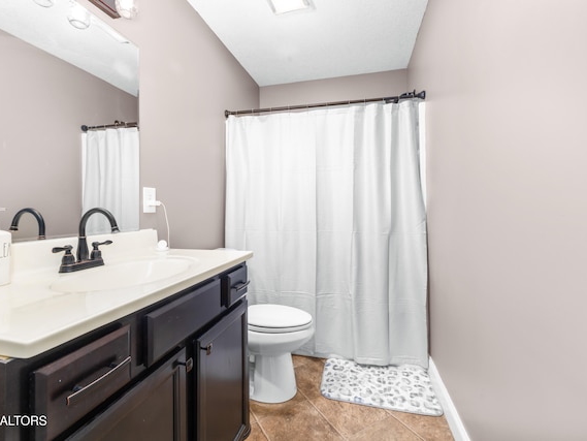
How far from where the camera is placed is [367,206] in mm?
2035

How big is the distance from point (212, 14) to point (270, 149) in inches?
37.0

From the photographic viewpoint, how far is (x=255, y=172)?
2.23 m

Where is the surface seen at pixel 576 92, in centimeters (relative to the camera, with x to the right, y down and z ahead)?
(57, -26, 61)

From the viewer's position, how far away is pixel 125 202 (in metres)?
1.34

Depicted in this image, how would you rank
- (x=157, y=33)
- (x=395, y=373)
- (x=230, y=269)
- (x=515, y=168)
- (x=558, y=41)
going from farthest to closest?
(x=395, y=373) > (x=157, y=33) > (x=230, y=269) > (x=515, y=168) > (x=558, y=41)

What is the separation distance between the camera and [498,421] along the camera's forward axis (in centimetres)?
97

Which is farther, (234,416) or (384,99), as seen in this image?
(384,99)

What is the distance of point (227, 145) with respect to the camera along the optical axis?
88.2 inches

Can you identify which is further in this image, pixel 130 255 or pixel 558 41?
pixel 130 255

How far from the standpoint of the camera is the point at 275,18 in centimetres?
192

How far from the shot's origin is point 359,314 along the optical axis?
6.79ft

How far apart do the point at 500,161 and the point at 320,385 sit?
1.57 m

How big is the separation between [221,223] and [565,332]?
1.99 meters

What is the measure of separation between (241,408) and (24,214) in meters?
1.11

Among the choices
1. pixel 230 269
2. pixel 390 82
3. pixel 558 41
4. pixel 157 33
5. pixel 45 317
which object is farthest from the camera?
pixel 390 82

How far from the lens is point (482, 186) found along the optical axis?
1.07 metres

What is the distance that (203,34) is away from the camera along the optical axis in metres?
1.95

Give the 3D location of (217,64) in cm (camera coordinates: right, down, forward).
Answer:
(-56, -114, 211)

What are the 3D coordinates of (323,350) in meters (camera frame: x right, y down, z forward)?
(0.22, 0.95, 2.14)

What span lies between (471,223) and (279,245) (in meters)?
1.31

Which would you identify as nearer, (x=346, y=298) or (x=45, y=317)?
(x=45, y=317)

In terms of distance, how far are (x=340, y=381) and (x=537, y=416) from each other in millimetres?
1253
